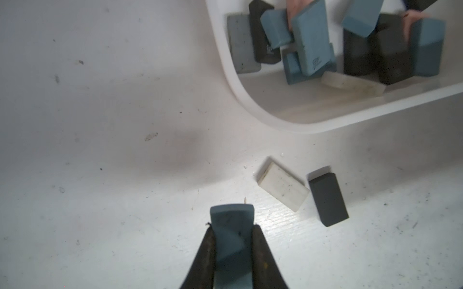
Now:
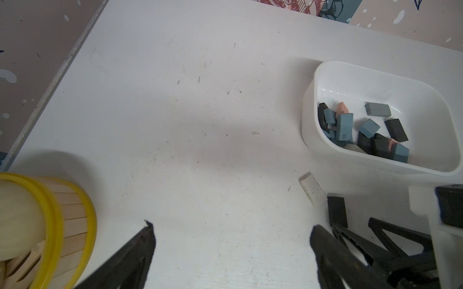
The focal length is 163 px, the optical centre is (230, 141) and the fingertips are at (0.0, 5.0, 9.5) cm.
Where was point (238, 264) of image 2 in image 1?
out of view
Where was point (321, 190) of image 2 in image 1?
[296, 179]
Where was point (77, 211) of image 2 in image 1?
out of view
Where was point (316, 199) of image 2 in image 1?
[291, 202]
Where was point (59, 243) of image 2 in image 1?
out of view
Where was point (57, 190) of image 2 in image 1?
out of view
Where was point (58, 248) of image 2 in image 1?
out of view
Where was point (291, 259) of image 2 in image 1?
out of view
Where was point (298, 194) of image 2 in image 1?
[262, 202]
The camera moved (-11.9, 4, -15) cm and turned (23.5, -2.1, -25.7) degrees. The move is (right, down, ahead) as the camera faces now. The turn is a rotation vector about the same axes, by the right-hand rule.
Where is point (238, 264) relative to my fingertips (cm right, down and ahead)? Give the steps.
Match in image 1: out of view, so can't triangulate
Depth by eye ≈ 23.4 cm
Right of the camera ≈ 1.1 cm
Down from the camera ≈ 16.7 cm
From the fingertips = (right, down, depth) - fingertips = (1.1, 16.7, 23.4) - (0.0, 5.0, 9.5) = (1.1, 11.7, 13.9) cm
Would the fingertips close on that exact spot? no
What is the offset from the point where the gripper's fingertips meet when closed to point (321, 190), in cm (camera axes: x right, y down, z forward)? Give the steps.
Match in image 1: (296, 179)
Lens distortion: small
With the camera's turn undone = (296, 179) rotated by (-23.5, 2.1, 25.7) degrees = (274, 298)
Disparity in y = 298 - 190 = 108 px
Pixels from centre = 298 - 141 = 157 px
Depth = (focal length * move down - pixels from centre * move ahead) / disparity = (163 * 4 - 157 * (-15)) / 108 = (652 - (-2355)) / 108 = 3007 / 108 = 27.8 cm
Right of the camera ≈ 15.6 cm
Down from the camera ≈ 7.9 cm
From the fingertips = (right, down, depth) - fingertips = (15.6, 7.9, 27.8) - (0.0, 5.0, 9.5) = (15.6, 2.9, 18.3) cm
Would the fingertips close on that exact spot? no
